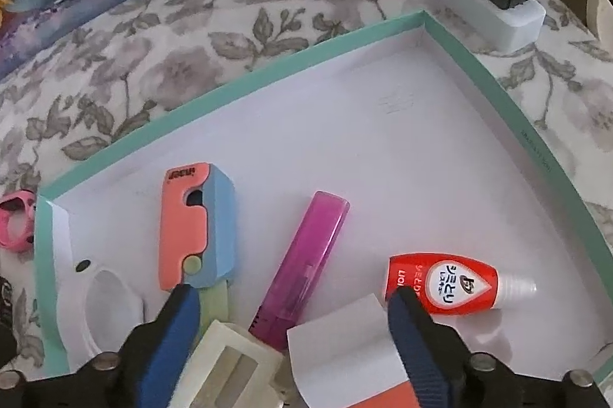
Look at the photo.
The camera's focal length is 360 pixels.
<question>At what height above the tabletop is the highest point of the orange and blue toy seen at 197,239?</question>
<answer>approximately 2.2 centimeters</answer>
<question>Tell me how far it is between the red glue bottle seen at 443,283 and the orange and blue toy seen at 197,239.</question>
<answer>approximately 11.9 centimeters</answer>
